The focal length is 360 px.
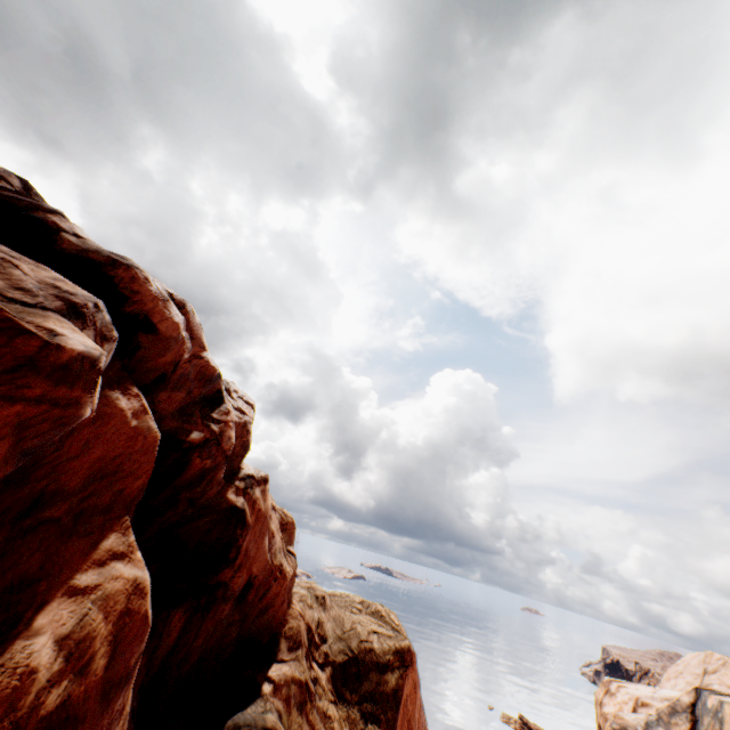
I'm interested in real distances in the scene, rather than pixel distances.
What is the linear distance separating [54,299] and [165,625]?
8.71 metres

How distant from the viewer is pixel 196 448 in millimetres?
10320

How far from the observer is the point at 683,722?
831 inches

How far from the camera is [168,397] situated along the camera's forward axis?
32.3ft

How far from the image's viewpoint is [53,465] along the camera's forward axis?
5.68m

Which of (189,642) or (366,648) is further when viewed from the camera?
(366,648)

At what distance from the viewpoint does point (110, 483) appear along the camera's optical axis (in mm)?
6922

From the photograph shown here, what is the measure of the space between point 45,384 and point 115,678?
5.19 meters

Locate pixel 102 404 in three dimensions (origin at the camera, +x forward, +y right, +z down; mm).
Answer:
(6324, -4555, 682)

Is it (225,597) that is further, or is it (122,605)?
(225,597)

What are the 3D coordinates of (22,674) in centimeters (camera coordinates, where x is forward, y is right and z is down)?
(441, -414, 374)

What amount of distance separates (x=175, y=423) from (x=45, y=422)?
19.8ft

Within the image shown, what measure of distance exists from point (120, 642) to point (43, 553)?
76.9 inches

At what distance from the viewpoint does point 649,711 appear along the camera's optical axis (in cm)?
2641

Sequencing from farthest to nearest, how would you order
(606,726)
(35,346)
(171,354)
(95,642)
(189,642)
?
(606,726) → (189,642) → (171,354) → (95,642) → (35,346)

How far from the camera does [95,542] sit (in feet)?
20.9

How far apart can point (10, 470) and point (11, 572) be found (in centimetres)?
202

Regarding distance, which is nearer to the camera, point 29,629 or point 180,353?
point 29,629

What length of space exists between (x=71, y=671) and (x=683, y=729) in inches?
1261

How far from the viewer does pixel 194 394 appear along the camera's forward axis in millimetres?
10906

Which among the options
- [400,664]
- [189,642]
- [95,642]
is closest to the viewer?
[95,642]

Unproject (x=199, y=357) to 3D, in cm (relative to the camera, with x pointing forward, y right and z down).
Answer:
(1049, -477, -21)

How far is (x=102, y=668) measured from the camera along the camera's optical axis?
5.53 m
